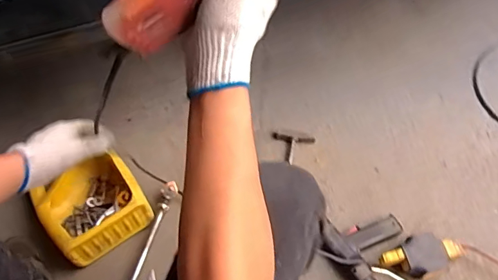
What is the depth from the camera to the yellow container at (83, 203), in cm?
95.2
